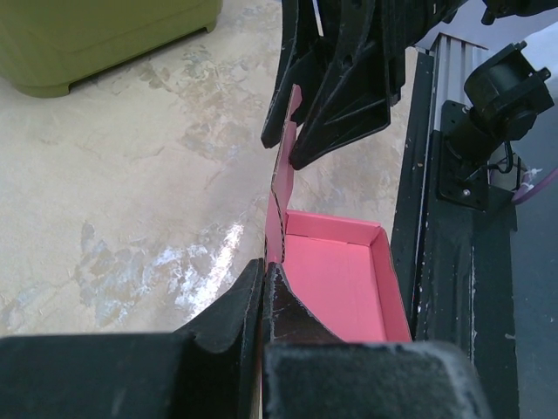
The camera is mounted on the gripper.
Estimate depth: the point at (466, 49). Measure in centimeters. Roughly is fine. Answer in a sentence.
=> The depth at the point at (466, 49) is 64 centimeters.
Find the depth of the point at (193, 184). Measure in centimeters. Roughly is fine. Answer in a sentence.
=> The range from the camera to the point at (193, 184) is 41 centimeters.
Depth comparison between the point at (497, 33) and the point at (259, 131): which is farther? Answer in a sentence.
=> When the point at (497, 33) and the point at (259, 131) are compared by camera distance, the farther is the point at (497, 33).
